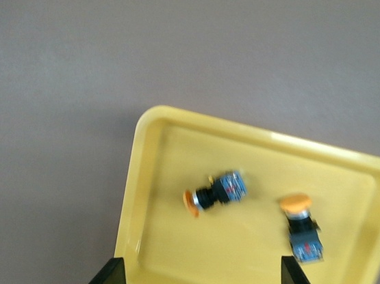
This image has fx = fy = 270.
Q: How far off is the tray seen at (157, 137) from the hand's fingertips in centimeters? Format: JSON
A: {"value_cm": 22.1}
